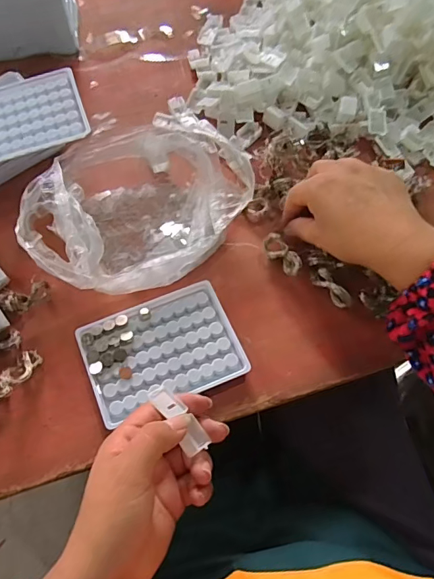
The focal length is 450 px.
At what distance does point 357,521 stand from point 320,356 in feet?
0.485

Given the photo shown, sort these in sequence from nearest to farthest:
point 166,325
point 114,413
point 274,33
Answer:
point 114,413, point 166,325, point 274,33

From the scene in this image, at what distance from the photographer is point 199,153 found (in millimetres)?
438

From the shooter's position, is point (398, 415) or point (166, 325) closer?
point (166, 325)

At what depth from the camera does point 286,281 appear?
43.2 cm

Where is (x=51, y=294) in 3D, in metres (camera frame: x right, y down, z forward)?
(-0.156, 0.005, 0.412)

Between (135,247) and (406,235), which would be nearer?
(406,235)

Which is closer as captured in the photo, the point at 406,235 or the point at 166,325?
the point at 406,235

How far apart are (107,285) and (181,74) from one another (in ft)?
0.993

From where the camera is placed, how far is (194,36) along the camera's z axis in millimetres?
565

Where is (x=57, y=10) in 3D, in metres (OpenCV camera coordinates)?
(-0.183, -0.317, 0.513)

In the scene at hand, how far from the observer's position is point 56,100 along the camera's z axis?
0.443 meters

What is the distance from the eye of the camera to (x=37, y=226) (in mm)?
411

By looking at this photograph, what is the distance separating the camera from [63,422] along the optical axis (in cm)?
36.6

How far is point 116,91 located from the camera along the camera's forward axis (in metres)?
0.538

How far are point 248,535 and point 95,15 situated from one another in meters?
0.646

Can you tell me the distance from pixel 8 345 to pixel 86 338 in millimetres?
74

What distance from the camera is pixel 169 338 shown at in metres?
0.392

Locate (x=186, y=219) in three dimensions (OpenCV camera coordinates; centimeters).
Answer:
(-3.1, -6.9, 45.0)

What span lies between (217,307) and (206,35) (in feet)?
1.189

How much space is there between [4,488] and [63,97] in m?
0.364

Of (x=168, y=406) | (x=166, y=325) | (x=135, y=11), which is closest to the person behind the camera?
(x=168, y=406)

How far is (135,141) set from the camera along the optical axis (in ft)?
1.538
